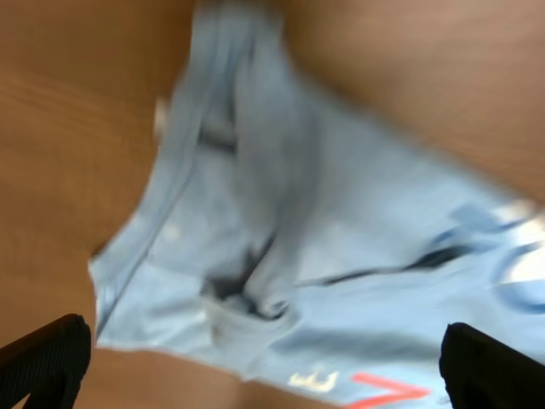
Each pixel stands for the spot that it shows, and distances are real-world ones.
distance between point (298, 257) and point (408, 332) ... 9.6 centimeters
distance between point (22, 356) and point (31, 257) ... 24.9 centimeters
distance between point (514, 281) and point (169, 292) ... 23.0 centimeters
point (408, 332) or point (22, 356) in front ... point (22, 356)
